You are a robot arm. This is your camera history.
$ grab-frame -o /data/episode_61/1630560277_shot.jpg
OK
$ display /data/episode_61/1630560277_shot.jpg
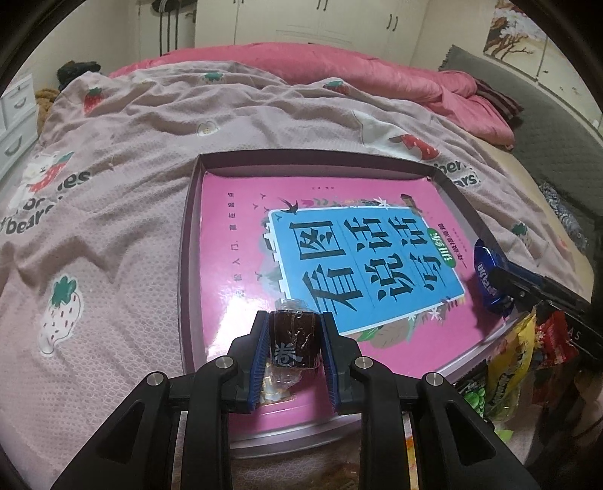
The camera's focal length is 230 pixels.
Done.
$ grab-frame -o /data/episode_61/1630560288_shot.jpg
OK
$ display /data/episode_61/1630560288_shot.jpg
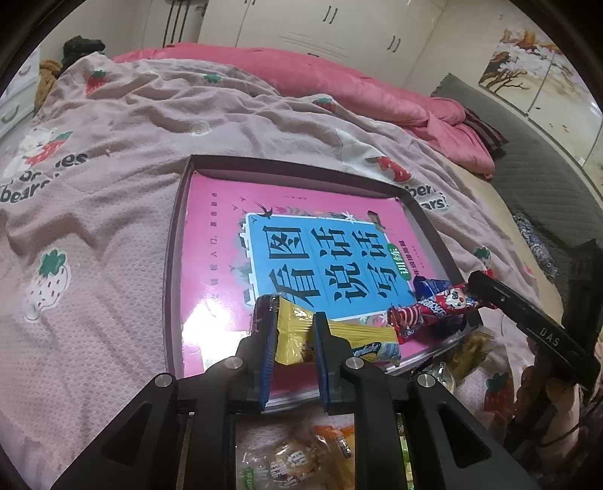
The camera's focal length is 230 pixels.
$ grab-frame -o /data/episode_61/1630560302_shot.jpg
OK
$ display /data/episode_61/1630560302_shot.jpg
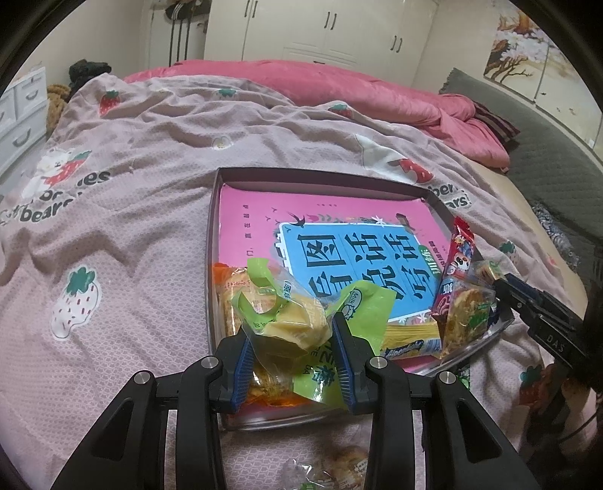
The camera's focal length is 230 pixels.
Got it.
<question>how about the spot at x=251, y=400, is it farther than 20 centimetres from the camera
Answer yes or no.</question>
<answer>no</answer>
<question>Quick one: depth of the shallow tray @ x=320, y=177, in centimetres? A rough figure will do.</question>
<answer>26 centimetres</answer>
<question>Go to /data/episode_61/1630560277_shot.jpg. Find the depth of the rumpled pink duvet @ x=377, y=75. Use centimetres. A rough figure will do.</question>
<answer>52 centimetres</answer>
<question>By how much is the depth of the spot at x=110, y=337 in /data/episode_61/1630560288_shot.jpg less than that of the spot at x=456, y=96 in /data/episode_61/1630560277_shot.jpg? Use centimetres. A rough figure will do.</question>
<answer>66 centimetres</answer>
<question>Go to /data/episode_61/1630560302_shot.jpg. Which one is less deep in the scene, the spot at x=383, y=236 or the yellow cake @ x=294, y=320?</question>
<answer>the yellow cake @ x=294, y=320</answer>
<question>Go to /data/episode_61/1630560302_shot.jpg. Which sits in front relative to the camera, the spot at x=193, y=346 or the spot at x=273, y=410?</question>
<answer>the spot at x=273, y=410</answer>
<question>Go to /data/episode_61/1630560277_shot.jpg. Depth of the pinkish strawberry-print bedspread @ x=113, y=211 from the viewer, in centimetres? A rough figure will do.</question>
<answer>15 centimetres</answer>
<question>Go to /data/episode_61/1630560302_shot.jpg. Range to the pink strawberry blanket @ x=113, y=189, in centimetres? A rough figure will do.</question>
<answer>19 centimetres</answer>
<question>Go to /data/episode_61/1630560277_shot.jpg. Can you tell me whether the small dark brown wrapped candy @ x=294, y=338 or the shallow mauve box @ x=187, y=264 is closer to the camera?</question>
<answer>the small dark brown wrapped candy</answer>
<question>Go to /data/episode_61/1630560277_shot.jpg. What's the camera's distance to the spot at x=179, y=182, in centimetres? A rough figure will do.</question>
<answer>20 centimetres</answer>
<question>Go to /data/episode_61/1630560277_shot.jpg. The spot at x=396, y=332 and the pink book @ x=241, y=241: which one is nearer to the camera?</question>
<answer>the spot at x=396, y=332</answer>
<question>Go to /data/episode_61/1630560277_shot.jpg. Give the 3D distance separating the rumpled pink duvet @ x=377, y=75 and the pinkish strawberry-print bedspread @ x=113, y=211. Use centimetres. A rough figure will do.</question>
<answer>75 centimetres</answer>
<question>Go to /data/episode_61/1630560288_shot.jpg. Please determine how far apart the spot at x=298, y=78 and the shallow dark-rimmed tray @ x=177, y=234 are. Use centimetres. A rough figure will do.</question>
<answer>57 centimetres</answer>
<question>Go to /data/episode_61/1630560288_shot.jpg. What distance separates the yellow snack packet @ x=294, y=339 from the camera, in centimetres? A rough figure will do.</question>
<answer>12 centimetres</answer>
